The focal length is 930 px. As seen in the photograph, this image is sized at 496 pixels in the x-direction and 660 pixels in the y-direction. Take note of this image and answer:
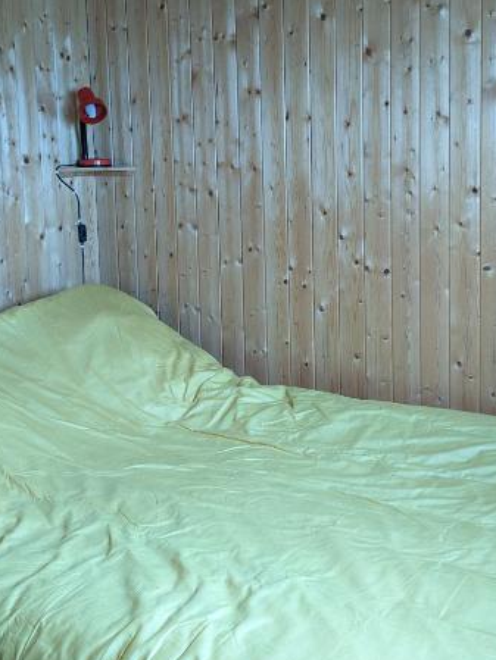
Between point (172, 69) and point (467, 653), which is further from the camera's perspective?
point (172, 69)

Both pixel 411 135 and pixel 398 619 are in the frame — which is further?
pixel 411 135

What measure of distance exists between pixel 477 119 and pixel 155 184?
126 centimetres

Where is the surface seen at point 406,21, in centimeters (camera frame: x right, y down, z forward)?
(51, -99, 293)

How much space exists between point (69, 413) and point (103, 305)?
0.58 m

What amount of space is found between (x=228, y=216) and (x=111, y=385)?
79 centimetres

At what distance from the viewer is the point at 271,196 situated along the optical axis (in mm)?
3310

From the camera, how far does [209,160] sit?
11.2 feet

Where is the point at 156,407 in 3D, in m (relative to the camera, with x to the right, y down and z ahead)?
(-0.29, 0.25, 3.03)

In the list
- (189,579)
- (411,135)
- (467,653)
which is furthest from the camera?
(411,135)

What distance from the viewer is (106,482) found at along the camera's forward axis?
2480 mm

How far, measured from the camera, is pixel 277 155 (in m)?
3.27

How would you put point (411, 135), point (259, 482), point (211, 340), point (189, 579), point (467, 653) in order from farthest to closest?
point (211, 340), point (411, 135), point (259, 482), point (189, 579), point (467, 653)

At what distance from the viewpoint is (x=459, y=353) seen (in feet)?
10.0

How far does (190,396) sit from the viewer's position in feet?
10.2

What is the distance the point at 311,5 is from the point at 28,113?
1.08 meters

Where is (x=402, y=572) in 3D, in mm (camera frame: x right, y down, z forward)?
(313, 489, 1938)

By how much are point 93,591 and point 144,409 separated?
1.10 meters

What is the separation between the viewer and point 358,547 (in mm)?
2061

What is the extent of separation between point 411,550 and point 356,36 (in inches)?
68.9

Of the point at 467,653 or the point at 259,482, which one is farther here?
the point at 259,482

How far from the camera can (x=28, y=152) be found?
334 centimetres

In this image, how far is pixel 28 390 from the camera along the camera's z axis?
2.86 metres
